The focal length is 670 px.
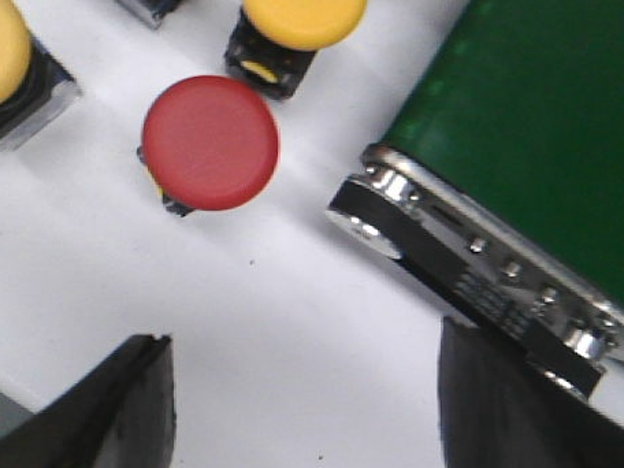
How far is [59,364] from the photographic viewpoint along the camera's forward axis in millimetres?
251

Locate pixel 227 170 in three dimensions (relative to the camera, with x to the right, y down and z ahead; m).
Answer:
(-0.024, -0.018, 0.187)

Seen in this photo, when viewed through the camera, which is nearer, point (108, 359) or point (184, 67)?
point (108, 359)

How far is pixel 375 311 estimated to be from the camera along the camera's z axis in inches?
10.70

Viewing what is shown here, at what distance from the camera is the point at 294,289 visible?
10.47 inches

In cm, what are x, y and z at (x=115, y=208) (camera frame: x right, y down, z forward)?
(-7.5, -1.0, 25.4)

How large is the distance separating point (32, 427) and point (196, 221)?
0.583 feet

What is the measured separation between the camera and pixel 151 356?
11.0 cm

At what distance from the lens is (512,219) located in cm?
20.6

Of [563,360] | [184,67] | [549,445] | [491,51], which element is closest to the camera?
[549,445]

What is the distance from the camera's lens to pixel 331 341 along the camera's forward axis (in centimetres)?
26.9

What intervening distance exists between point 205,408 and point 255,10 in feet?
0.493

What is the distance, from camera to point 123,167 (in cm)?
25.5

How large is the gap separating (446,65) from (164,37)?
114mm

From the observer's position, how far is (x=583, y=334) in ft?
0.780

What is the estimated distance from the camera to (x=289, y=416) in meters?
0.266

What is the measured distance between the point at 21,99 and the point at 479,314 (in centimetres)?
16.6

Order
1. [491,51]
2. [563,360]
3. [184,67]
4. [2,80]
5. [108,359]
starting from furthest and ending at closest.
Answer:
1. [184,67]
2. [563,360]
3. [491,51]
4. [2,80]
5. [108,359]

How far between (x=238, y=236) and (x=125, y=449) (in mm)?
172

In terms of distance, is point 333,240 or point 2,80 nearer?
point 2,80

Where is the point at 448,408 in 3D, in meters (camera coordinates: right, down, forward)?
(0.025, 0.032, 0.124)

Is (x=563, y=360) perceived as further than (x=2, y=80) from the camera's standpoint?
Yes

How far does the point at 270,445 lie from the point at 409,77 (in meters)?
0.157
